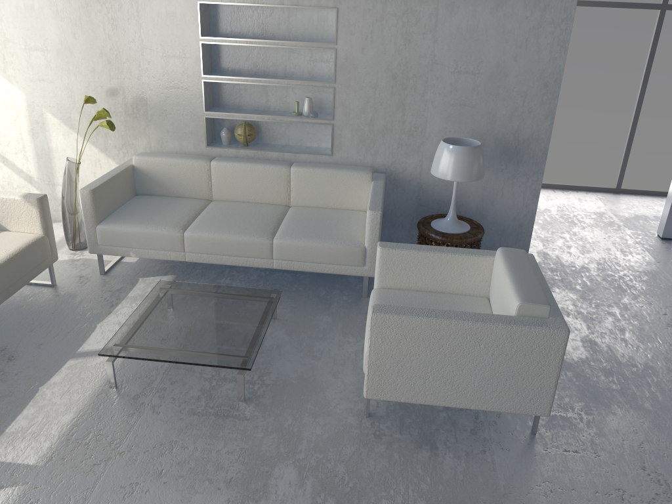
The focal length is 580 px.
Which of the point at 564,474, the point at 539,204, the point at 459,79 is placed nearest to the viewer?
the point at 564,474

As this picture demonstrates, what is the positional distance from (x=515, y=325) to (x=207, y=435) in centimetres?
139

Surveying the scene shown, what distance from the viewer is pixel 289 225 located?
12.4ft

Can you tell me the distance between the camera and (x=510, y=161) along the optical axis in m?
4.08

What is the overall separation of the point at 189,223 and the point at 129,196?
2.16 feet

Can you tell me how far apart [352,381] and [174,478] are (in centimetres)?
98

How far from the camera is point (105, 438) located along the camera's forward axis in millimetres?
2494

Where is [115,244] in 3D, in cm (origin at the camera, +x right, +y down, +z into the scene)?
(-141, -5, 372)

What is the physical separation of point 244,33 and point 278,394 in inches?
103

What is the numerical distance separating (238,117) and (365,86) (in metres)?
0.93

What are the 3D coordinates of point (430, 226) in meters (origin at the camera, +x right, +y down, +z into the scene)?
(0.64, -0.17, 3.93)

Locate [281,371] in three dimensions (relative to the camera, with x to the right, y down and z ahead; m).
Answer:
(-0.28, 0.61, 2.97)

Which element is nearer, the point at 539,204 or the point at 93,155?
the point at 93,155

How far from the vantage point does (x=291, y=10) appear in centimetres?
402

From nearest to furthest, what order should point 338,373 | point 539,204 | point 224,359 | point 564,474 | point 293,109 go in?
point 564,474 < point 224,359 < point 338,373 < point 293,109 < point 539,204

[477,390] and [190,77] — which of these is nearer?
[477,390]

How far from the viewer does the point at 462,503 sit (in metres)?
2.25

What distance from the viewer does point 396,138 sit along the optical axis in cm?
409

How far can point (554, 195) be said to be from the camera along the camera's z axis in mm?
5745

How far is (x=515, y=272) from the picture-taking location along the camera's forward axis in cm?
261

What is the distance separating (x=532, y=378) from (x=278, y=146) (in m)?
2.66

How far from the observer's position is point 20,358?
298 cm
